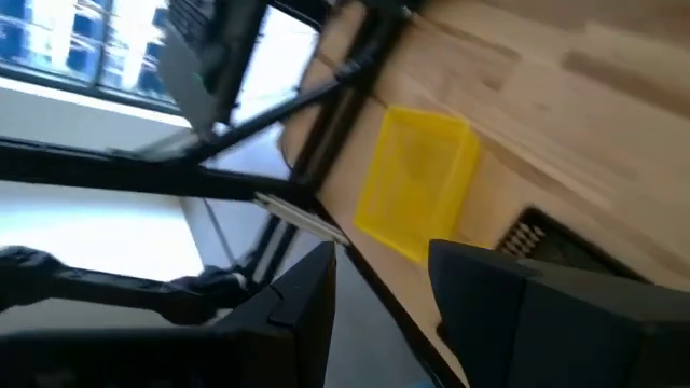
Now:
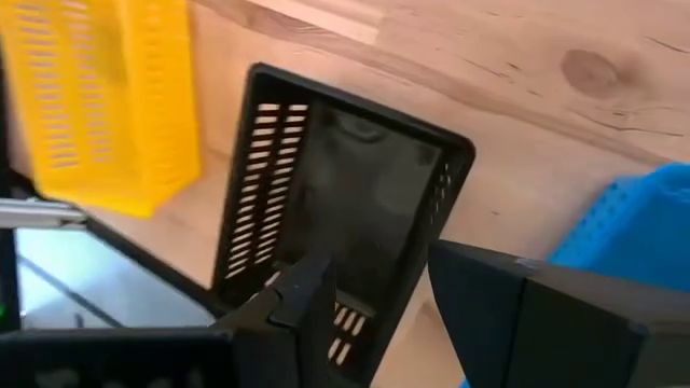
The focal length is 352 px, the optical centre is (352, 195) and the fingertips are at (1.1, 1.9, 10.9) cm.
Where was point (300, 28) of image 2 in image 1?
[555, 185]
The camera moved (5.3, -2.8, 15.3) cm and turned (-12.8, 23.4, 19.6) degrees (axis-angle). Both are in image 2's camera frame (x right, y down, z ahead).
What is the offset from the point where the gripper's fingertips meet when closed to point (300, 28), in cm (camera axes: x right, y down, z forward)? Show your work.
In image 1: (555, 185)
Lens distortion: small
With the camera's turn undone = (555, 185) rotated by (12.8, -23.4, -19.6) degrees = (373, 72)
Parallax in x = 373 - 300 = 73 px
Pixels from centre = 373 - 352 = 21 px
Depth = (focal length × move right - pixels from centre × move ahead) / parallax = (352 × 5.3 - 21 × 15.3) / 73 = (1865.6 - 321.3) / 73 = 1544.3 / 73 = 21.2 cm
Right of the camera = (x - centre x) × depth / focal length = (300 - 352) × 21.2 / 352 = -3.1 cm
Down from the camera = (y - centre y) × depth / focal length = (28 - 195) × 21.2 / 352 = -10.1 cm
Offset = (right, down, depth) - fingertips = (-3.1, -10.1, 21.2) - (1.1, 1.9, 10.9) = (-4.2, -12.0, 10.3) cm
Would the fingertips close on that exact spot? no
